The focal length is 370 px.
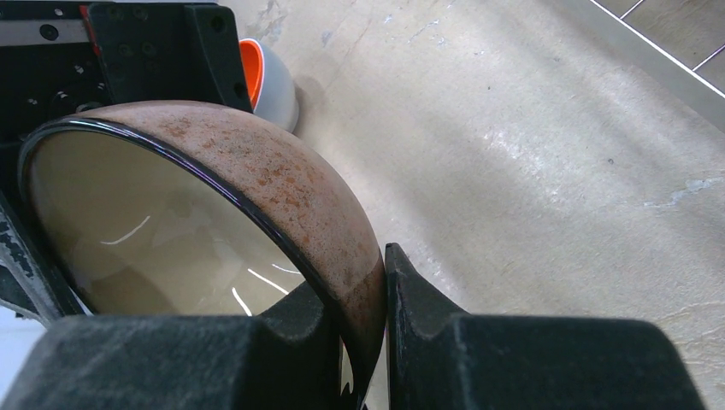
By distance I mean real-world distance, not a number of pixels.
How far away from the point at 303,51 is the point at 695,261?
0.381 meters

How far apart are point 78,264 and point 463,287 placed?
198 mm

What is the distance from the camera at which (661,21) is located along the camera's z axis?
189 mm

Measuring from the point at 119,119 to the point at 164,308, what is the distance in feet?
0.342

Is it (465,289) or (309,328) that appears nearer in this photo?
(309,328)

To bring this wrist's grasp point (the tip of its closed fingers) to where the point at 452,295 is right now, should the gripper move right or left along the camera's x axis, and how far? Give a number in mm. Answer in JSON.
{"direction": "right", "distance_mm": 55}

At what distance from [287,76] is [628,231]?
0.993 ft

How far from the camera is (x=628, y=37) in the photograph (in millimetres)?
198

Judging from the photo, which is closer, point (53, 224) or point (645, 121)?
point (53, 224)

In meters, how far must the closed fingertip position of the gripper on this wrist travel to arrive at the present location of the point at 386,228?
0.136

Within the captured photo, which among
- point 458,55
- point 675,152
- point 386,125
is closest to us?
point 675,152

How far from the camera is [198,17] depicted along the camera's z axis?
0.170 m

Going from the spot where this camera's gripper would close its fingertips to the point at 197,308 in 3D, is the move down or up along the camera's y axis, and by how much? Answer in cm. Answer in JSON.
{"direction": "down", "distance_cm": 2.8}

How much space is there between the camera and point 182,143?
8.2cm

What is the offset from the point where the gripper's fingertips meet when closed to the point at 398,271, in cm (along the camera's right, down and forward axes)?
(1.0, 0.2, -4.2)

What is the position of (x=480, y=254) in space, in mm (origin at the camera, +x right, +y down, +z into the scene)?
(69, 27, 231)

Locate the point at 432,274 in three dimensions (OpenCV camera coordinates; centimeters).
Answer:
(4.2, 4.3, 25.2)

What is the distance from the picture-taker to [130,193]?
14.0cm

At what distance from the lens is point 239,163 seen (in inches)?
3.33

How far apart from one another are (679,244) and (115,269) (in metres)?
0.247

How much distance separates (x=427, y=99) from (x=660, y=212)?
0.165 metres

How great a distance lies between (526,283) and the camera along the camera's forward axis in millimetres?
211

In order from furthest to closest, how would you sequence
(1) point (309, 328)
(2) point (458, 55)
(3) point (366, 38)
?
(3) point (366, 38), (2) point (458, 55), (1) point (309, 328)

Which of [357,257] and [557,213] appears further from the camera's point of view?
[557,213]

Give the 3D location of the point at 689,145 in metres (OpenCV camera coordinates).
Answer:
(0.150, -0.031, 0.172)

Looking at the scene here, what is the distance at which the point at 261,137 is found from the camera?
0.316 feet

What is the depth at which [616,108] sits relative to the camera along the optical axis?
195mm
